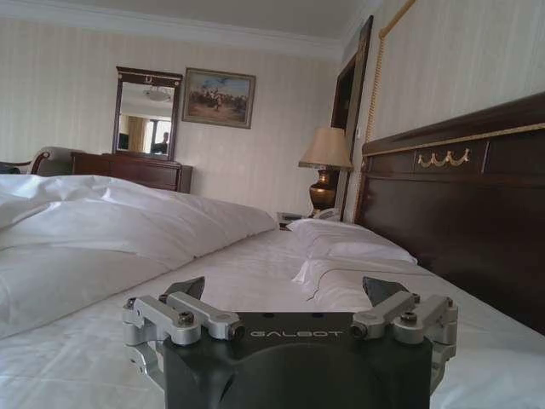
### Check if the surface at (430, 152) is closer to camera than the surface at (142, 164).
yes

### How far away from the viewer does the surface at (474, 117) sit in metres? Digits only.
1.04

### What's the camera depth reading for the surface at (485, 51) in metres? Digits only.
1.12

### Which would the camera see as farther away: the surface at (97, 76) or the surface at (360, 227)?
surface at (97, 76)

